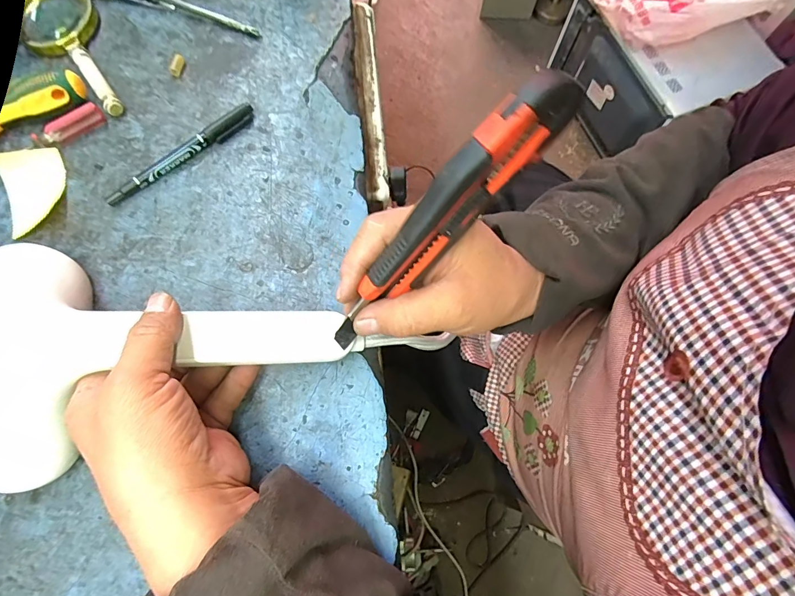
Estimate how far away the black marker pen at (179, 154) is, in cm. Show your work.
Edge pixels: (107, 203), (253, 110)
Physical size parallel to the image plane ~ 14.0 cm
Size in pixels = sqrt((253 - 107)**2 + (203 - 110)**2) = 173 px
Focal length ~ 410 px
Depth = focal length * physical size / size in pixels = 410 * 14.0 / 173 = 33.2 cm
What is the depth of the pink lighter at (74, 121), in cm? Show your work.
Edge pixels: (37, 144), (102, 110)
Physical size parallel to the image plane ~ 5.9 cm
Size in pixels = sqrt((102 - 37)**2 + (144 - 110)**2) = 73 px
Depth = focal length * physical size / size in pixels = 410 * 5.9 / 73 = 33.1 cm
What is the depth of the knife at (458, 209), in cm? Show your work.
Edge pixels: (580, 85), (334, 339)
Physical size parallel to the image plane ~ 19.0 cm
Size in pixels = sqrt((580 - 334)**2 + (339 - 85)**2) = 354 px
Depth = focal length * physical size / size in pixels = 410 * 19.0 / 354 = 22.0 cm
